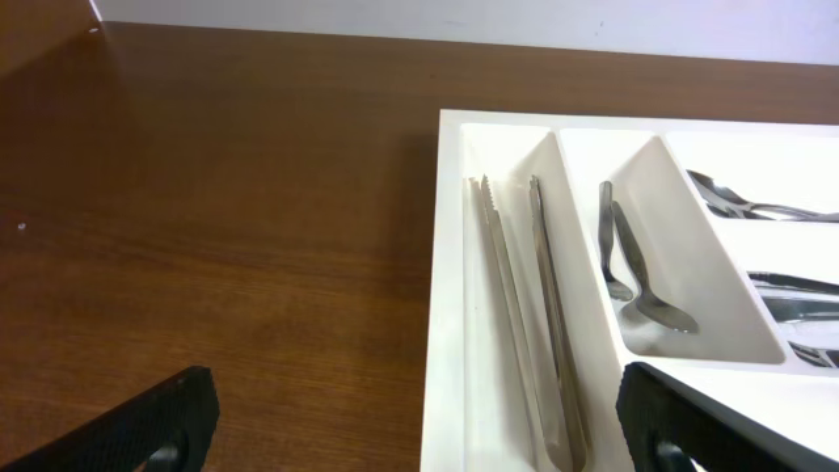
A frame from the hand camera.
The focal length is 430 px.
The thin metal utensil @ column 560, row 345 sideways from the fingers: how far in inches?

3 to the right

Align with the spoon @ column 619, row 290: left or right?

right

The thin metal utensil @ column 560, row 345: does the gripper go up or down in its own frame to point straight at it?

down

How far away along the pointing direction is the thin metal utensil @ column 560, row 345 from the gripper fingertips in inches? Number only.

5

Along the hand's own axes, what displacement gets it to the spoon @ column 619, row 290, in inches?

5 to the right, 3 down, 6 forward

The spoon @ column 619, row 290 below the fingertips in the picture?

no

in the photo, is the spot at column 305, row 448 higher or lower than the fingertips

lower

